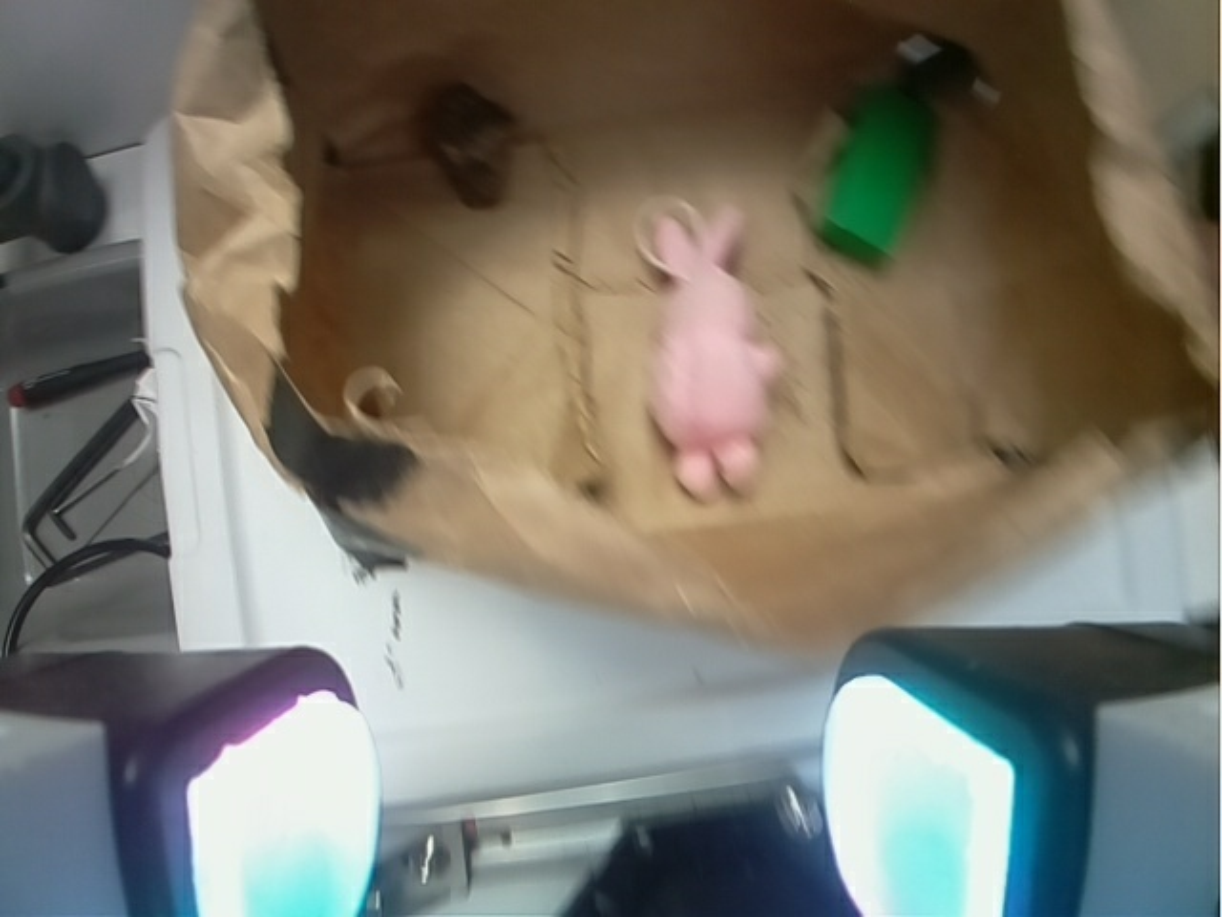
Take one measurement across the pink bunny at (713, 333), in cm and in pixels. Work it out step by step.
Physical size ≈ 9.7 cm
Edges: (710, 226), (719, 473)
Apparent size = √((719 - 710)² + (473 - 226)²) = 247 px
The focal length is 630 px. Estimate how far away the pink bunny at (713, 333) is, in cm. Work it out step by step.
Distance from the camera = focal length · physical size / apparent size = 630 · 9.7 / 247 = 24.7 cm
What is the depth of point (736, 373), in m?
0.234
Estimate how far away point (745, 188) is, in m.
0.247
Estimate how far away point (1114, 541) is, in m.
0.226
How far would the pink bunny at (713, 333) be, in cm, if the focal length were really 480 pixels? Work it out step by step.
Distance from the camera = focal length · physical size / apparent size = 480 · 9.7 / 247 = 18.9 cm
